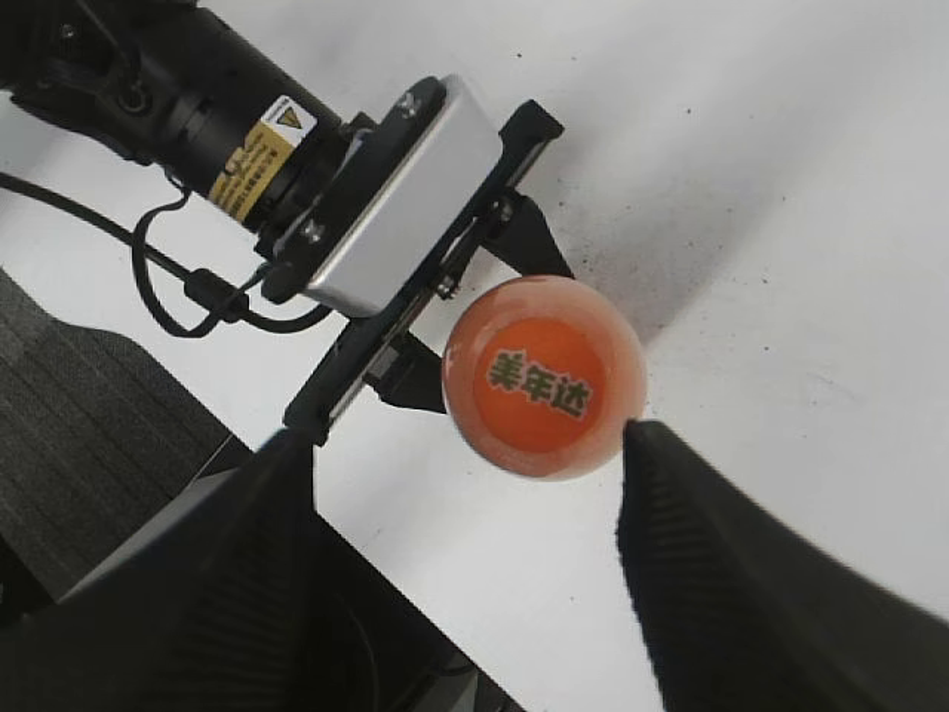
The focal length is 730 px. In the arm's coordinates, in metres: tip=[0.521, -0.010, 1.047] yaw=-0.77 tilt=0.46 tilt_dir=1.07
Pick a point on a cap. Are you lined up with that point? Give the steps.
Cap: at (547, 376)
Going straight down, the gripper lands at: (488, 449)
Offset right in the image ~ 0.012 m
Offset up in the image ~ 0.016 m
Image right, in the arm's axes = (cos(yaw), sin(yaw)) = (cos(-0.77), sin(-0.77)) = (0.718, -0.696)
Image up, in the arm's axes = (-sin(yaw), cos(yaw)) = (0.696, 0.718)
Move = offset right * image right + offset up * image up = 0.012 * (0.718, -0.696) + 0.016 * (0.696, 0.718) = (0.020, 0.003) m
Goal = tip + move = (0.521, -0.010) + (0.020, 0.003) = (0.541, -0.007) m
Length of the move = sqrt(0.020**2 + 0.003**2) = 0.02022 m
Lined up (within 0.02 m)? 0.02022 >= 0.02, so no
